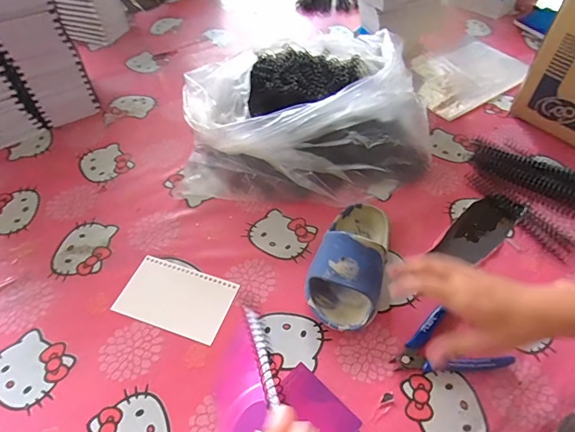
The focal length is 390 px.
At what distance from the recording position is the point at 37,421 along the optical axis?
0.38 meters

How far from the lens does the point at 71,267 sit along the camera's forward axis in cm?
49.5

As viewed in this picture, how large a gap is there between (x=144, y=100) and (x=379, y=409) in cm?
63.1

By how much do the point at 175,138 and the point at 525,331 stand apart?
547 mm

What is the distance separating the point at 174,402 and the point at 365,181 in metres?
0.36

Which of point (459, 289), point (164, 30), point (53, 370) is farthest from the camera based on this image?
point (164, 30)

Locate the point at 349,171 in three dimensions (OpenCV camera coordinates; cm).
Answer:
(8.6, -6.1, 53.8)

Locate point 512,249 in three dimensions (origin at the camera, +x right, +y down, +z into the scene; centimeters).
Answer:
(28.6, 4.2, 49.5)

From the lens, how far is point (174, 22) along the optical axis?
0.91 m

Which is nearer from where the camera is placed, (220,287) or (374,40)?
(220,287)

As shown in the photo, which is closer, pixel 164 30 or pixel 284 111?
pixel 284 111

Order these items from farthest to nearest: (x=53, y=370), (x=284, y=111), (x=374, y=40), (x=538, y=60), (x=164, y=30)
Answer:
1. (x=164, y=30)
2. (x=374, y=40)
3. (x=538, y=60)
4. (x=284, y=111)
5. (x=53, y=370)

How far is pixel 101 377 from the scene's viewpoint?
409 millimetres

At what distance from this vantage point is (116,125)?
67.1cm

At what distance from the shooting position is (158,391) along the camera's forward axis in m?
0.40

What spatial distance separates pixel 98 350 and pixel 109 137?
369 millimetres

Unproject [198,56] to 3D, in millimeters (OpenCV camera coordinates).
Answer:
(-186, -334, 815)

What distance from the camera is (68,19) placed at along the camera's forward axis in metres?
0.77

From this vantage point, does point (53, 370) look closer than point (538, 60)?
Yes

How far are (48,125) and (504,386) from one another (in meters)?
0.75

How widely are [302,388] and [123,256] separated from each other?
283 mm

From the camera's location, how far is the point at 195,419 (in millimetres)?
383

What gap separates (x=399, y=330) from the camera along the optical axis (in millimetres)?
433
